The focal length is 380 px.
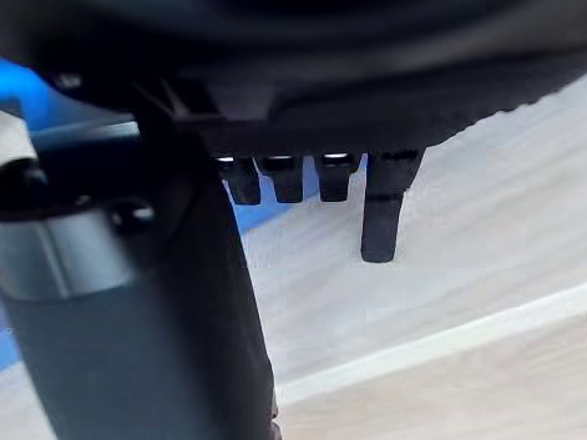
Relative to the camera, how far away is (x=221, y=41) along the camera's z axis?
0.046 metres

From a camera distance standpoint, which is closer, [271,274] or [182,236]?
[182,236]

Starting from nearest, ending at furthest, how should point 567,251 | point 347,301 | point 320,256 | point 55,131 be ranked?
point 55,131 < point 567,251 < point 347,301 < point 320,256

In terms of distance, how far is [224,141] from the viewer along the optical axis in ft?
0.216

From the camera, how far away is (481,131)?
7.14 inches

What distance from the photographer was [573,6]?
4.3 centimetres

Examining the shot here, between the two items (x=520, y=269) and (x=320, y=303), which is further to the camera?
(x=320, y=303)

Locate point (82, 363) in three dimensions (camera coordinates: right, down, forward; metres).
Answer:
(-0.029, 0.020, 0.050)

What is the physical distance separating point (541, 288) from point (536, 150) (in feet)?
0.213

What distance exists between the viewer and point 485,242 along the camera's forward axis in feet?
0.470

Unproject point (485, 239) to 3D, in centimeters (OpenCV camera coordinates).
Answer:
(7.4, 0.8, 14.4)

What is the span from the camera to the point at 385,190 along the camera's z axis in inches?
5.19

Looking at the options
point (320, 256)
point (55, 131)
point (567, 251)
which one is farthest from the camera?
point (320, 256)

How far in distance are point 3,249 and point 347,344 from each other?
0.415ft

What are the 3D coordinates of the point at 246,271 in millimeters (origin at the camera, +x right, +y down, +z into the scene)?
(-10, 11, 81)

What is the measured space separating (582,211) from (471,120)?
3.85 inches

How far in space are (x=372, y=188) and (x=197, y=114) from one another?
0.291 feet

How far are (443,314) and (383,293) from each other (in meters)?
0.027

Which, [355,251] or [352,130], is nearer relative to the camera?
[352,130]

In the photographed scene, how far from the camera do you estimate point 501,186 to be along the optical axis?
0.508ft

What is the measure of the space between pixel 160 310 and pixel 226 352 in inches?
0.64

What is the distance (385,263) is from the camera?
163 millimetres

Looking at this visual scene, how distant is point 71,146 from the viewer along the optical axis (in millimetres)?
54
